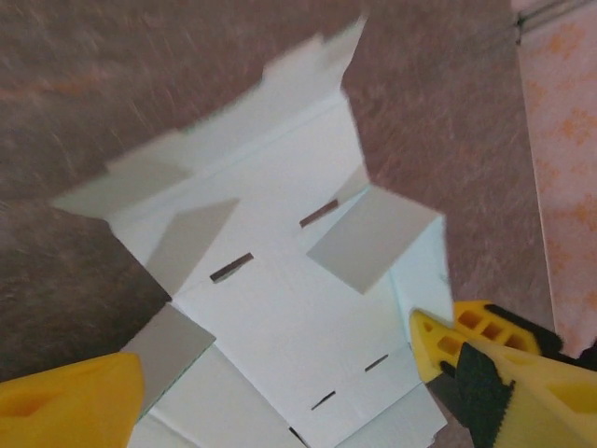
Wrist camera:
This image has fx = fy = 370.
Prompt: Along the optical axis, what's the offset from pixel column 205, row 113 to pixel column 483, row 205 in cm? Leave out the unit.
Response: 20.6

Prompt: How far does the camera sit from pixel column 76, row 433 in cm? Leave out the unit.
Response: 6.5

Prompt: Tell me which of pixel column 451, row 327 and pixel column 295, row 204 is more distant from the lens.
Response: pixel column 451, row 327

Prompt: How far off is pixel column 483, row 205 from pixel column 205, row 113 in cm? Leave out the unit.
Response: 35.9

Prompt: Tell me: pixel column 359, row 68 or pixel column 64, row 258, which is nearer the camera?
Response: pixel column 64, row 258

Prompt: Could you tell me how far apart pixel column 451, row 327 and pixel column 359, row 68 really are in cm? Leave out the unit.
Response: 24.2

